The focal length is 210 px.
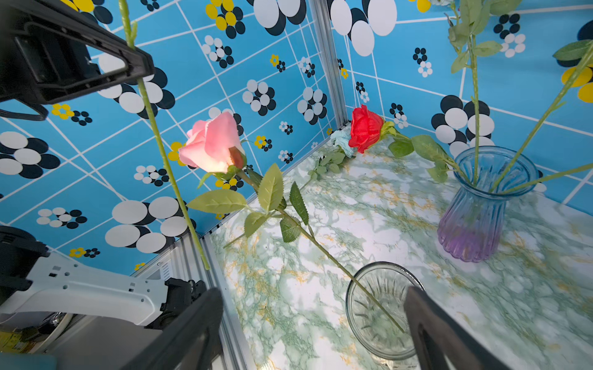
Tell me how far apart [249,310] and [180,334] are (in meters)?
0.50

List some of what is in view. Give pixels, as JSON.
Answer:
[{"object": "blue-to-purple glass vase", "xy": [474, 211]}, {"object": "clear vase", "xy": [382, 307]}]

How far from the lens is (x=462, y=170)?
1.102 feet

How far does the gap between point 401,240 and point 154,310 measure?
560 mm

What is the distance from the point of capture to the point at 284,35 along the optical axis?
631 mm

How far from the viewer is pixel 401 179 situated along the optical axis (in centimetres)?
62.6

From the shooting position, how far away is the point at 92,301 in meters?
0.35

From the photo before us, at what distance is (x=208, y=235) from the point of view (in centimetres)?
69.4

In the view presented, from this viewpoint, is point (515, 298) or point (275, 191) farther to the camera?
point (515, 298)

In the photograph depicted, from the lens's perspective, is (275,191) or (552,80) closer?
(275,191)

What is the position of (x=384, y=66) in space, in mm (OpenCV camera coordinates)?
(224, -318, 614)

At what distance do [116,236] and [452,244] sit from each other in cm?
88.5

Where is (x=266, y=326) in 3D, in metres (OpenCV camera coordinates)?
(-0.095, 0.308, 0.467)

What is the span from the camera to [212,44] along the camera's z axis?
535mm

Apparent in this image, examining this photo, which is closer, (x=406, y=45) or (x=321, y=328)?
(x=321, y=328)

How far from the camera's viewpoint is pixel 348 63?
71.8 centimetres

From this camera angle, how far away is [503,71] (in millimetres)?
407

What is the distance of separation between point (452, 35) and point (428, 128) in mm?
317
